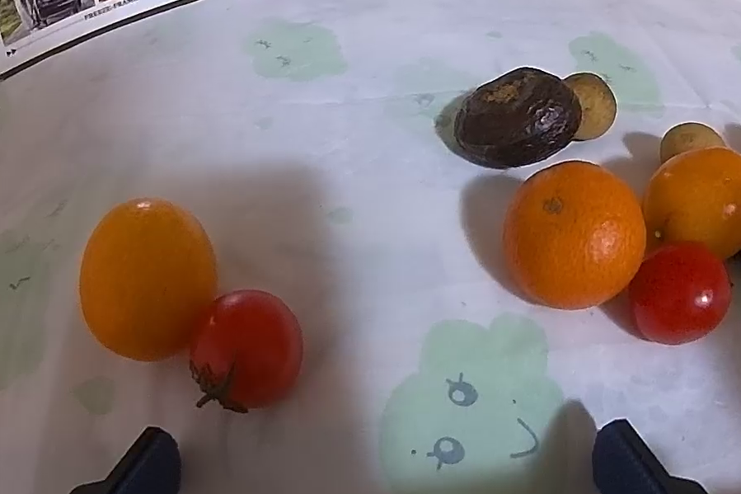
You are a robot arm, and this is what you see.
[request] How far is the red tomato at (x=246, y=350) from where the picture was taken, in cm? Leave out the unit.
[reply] 10.6
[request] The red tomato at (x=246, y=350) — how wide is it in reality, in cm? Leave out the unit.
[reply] 2.6
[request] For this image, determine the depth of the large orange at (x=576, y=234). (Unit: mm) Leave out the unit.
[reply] 113
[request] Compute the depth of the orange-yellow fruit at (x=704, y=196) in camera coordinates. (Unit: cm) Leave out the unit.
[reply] 12.2
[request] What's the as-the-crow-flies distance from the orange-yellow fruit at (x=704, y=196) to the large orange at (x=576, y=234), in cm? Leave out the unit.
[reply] 4.8
